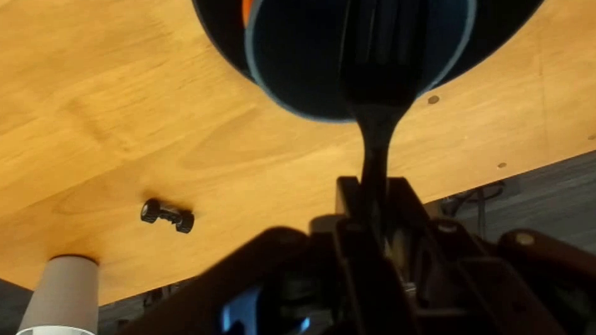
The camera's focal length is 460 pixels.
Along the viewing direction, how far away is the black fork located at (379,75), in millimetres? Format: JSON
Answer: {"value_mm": 158}
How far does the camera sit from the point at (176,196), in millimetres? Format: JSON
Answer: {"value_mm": 438}
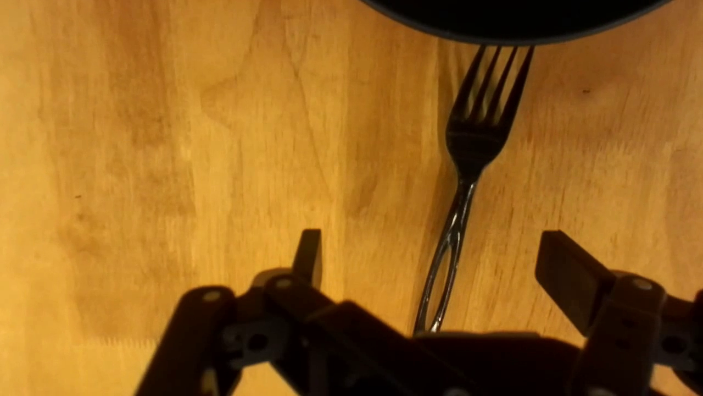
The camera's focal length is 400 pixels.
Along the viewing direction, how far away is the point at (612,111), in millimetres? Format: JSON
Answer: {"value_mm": 185}
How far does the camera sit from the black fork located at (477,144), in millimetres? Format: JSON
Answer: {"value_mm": 186}
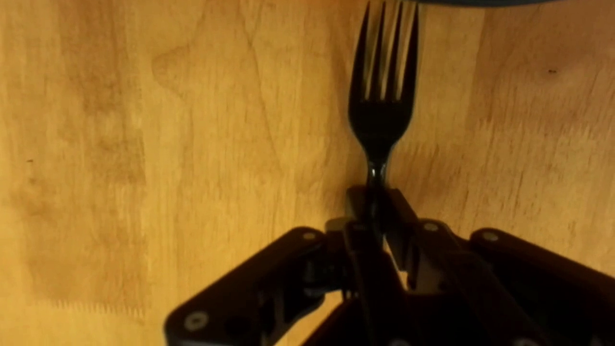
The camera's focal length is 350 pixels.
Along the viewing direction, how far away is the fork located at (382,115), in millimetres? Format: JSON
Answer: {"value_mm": 157}
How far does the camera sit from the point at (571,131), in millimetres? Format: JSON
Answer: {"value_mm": 158}
